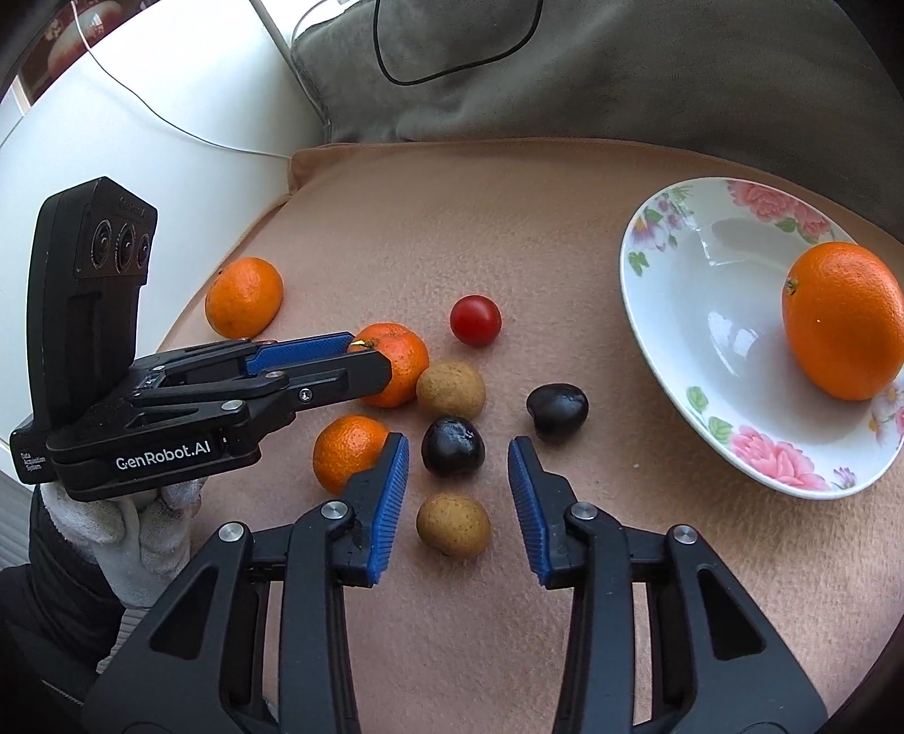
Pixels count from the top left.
Looking at this image, is the dark round fruit at column 453, row 449 narrow enough for a gripper whose fingers open to 4 centimeters? Answer in JSON.
Answer: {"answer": true}
Considering the gripper fingers open to 1.4 centimeters, is the cherry tomato at column 475, row 319 too wide to fit between them? Answer in JSON.
Answer: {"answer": true}
To be horizontally centred in the wrist-camera photo, does the floral white plate at column 711, row 250 need to move right or left? Answer in JSON.
Answer: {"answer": "left"}
To end up at the floral white plate at column 711, row 250, should the dark round fruit at column 453, row 449 be nudged left or right? Answer in JSON.
Answer: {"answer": "right"}
Locate the floral white plate at column 711, row 250 first; is the cherry tomato at column 475, row 319 on its left or right side in the image? Answer in JSON.
Answer: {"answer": "left"}
In the image, is the floral white plate at column 711, row 250 up or down from the dark round fruit at column 453, row 449? Answer in JSON.
Answer: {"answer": "up"}
